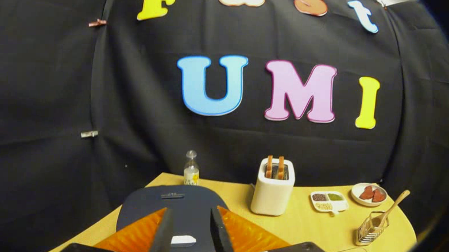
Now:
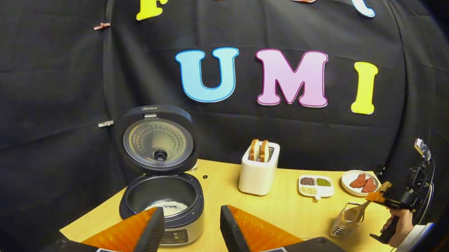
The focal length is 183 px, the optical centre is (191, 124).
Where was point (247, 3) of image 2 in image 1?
[259, 12]
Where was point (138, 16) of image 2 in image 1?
[139, 16]
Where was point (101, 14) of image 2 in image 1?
[99, 11]
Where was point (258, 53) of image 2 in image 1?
[268, 64]
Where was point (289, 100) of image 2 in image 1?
[298, 115]
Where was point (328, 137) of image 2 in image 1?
[333, 152]
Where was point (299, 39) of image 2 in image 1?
[308, 52]
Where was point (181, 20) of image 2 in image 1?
[187, 24]
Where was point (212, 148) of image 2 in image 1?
[213, 166]
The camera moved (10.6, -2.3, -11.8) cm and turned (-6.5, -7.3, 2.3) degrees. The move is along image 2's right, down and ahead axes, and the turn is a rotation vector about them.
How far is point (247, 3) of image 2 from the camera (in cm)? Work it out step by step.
Same point in image 1: (259, 12)
Lens distortion: too large to triangulate
Depth ~ 69.9 cm
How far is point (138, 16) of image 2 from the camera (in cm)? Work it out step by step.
Same point in image 1: (139, 16)
Lens distortion: too large to triangulate
Depth ~ 90.7 cm
